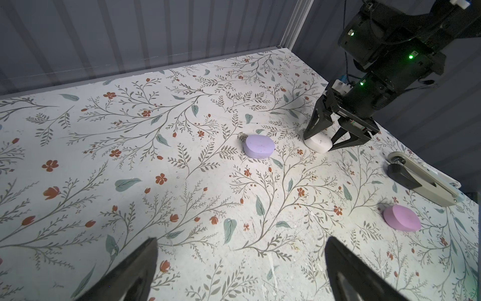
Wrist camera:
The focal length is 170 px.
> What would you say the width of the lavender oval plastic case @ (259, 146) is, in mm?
about 44 mm
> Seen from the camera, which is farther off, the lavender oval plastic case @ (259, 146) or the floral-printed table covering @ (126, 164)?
the lavender oval plastic case
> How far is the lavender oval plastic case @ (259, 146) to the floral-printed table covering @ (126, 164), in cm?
about 22.2 cm
